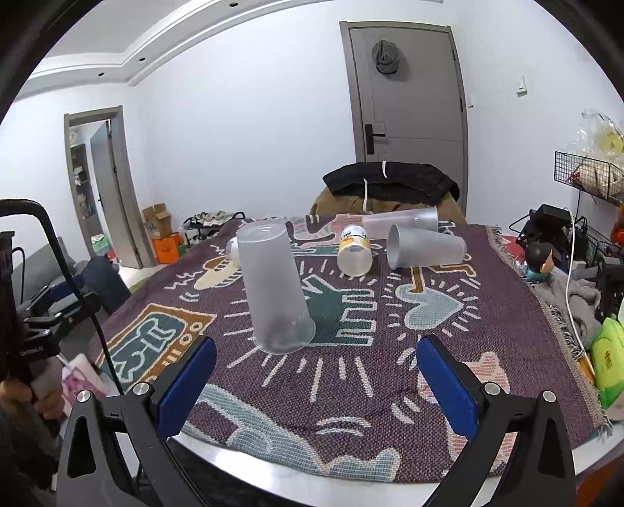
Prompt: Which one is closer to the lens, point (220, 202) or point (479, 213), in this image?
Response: I'd say point (479, 213).

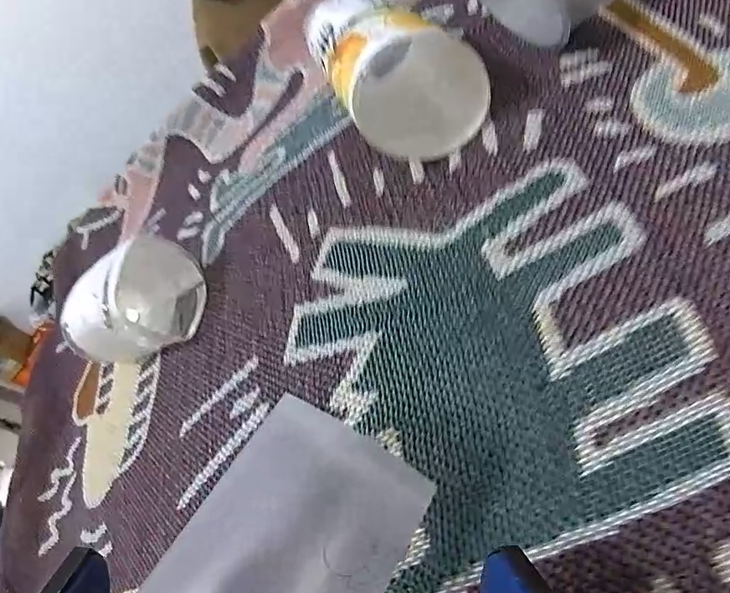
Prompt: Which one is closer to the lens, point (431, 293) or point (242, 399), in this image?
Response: I'd say point (431, 293).

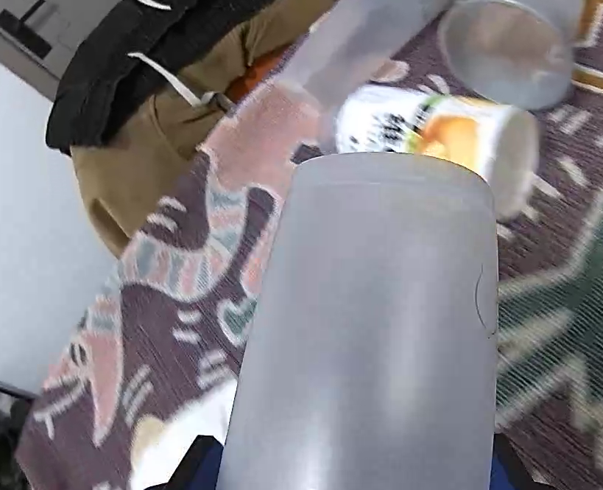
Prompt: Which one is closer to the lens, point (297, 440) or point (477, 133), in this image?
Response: I'd say point (297, 440).

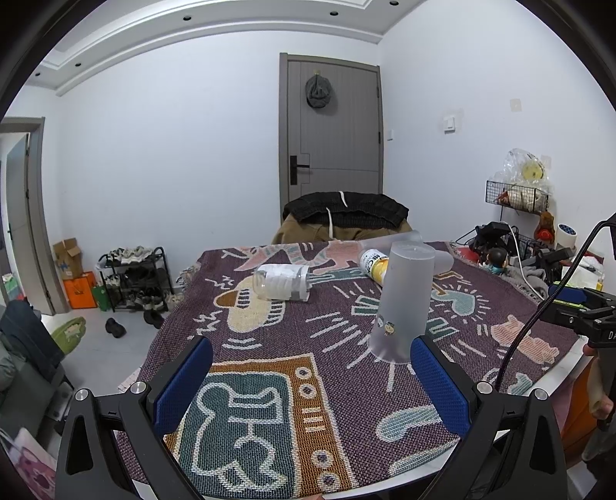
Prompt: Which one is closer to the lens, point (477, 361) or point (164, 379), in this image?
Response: I'd say point (164, 379).

